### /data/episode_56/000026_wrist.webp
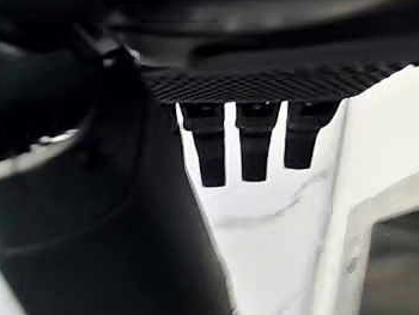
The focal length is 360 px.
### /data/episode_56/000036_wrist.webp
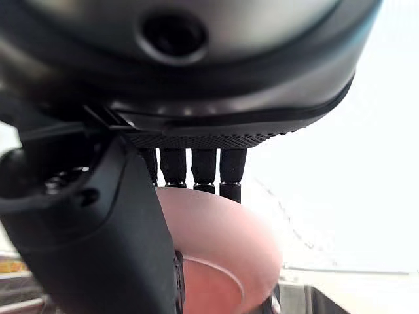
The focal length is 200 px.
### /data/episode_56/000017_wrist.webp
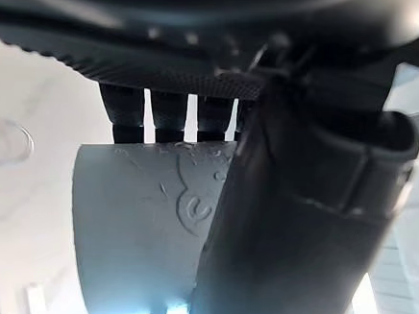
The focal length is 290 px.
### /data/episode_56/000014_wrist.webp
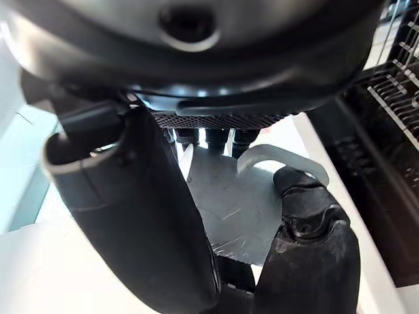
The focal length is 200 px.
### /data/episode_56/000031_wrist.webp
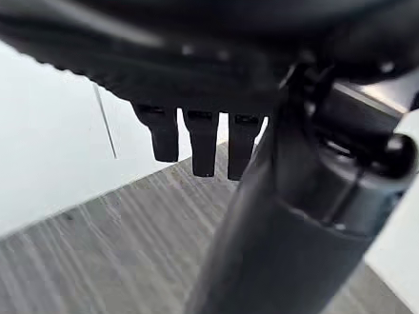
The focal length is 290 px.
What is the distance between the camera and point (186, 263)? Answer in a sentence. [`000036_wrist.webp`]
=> By my estimate, point (186, 263) is 11.5 centimetres from the camera.
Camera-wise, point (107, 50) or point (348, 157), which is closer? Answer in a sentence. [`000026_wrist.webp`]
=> Looking at point (107, 50) and point (348, 157), the camera sits closer to point (107, 50).
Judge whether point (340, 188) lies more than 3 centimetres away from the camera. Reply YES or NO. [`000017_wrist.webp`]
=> YES
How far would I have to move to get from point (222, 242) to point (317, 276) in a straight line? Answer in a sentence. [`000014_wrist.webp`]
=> Point (222, 242) and point (317, 276) are 4.4 centimetres apart.
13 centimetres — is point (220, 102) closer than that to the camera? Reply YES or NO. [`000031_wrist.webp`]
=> YES
